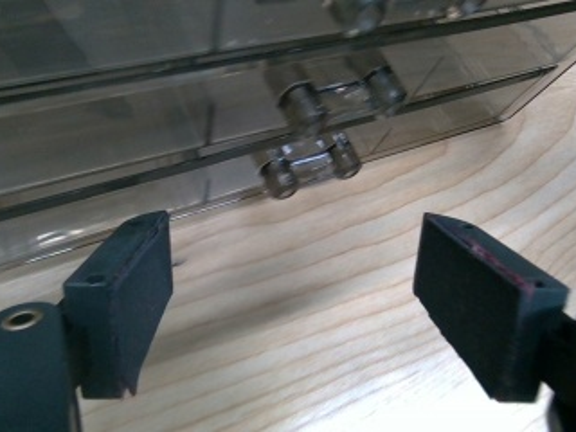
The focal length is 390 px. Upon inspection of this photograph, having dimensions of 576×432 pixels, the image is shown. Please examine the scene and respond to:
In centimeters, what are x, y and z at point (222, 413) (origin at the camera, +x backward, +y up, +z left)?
(-13.8, -7.0, 2.4)

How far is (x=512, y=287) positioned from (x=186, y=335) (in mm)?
110

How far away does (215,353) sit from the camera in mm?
147

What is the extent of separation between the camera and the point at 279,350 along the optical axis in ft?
0.545

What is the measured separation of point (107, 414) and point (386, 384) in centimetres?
12.9

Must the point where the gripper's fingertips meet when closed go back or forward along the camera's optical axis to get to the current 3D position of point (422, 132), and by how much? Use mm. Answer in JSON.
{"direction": "forward", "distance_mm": 115}

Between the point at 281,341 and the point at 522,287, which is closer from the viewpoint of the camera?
the point at 522,287

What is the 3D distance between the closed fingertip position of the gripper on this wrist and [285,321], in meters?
0.073

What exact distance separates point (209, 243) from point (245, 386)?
0.061 meters

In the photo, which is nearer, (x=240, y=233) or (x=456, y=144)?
(x=240, y=233)

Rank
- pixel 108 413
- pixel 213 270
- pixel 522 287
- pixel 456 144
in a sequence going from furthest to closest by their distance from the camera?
1. pixel 456 144
2. pixel 213 270
3. pixel 108 413
4. pixel 522 287

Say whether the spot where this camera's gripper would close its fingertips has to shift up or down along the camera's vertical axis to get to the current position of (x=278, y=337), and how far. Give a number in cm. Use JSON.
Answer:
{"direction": "down", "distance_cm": 4.5}

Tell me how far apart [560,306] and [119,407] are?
12.0cm

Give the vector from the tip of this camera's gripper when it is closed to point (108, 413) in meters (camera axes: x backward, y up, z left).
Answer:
(-0.003, -0.054, 0.056)

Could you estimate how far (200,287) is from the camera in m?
0.159

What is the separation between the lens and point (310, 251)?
0.670 ft

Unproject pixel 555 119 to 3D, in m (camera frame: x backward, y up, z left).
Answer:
(-0.287, 0.068, -0.186)

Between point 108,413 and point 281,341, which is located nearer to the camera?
point 108,413

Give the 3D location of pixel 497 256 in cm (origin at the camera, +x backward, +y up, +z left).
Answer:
(-8.5, -0.8, -4.4)

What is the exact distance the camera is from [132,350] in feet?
0.251

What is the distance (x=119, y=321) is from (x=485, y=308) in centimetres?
7.2

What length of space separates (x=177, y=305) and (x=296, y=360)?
0.057 meters

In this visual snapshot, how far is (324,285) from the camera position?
0.653 feet

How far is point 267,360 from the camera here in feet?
0.523

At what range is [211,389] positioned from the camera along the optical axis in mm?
139

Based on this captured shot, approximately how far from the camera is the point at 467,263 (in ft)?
0.292

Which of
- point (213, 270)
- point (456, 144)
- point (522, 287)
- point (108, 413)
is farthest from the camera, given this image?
point (456, 144)
